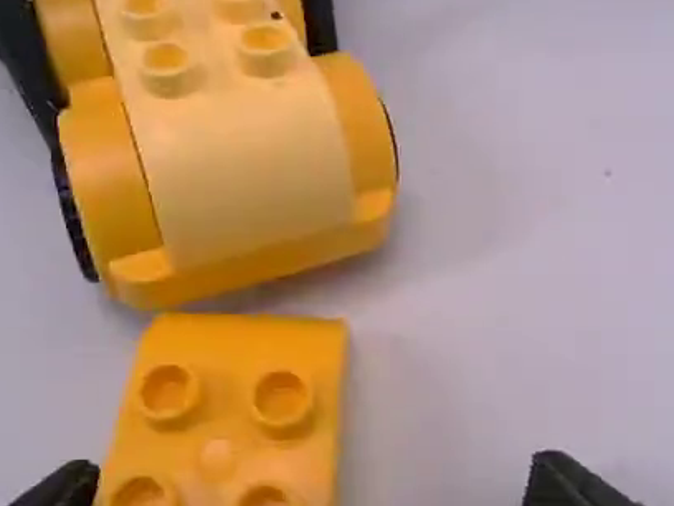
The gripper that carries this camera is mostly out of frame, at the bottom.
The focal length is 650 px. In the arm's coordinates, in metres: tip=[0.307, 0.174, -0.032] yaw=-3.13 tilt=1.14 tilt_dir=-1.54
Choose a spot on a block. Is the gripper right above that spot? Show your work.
Block: at (215, 473)
Spot straight below the gripper: (317, 493)
Offset right in the picture: about -0.013 m
Offset up in the picture: about -0.001 m
Picture right, in the arm's axes = (cos(yaw), sin(yaw)) = (cos(-3.13), sin(-3.13)) = (-1.000, -0.012)
Picture up, in the arm's axes = (-sin(yaw), cos(yaw)) = (0.012, -1.000)
Move = offset right * picture right + offset up * picture up = -0.013 * (-1.000, -0.012) + (-0.001) * (0.012, -1.000) = (0.013, 0.001) m
Goal = tip + move = (0.307, 0.174) + (0.013, 0.001) = (0.320, 0.175) m
Distance to move = sqrt(0.013^2 + 0.001^2) = 0.013 m
Lined up (within 0.02 m)? 0.013 < 0.02, so yes
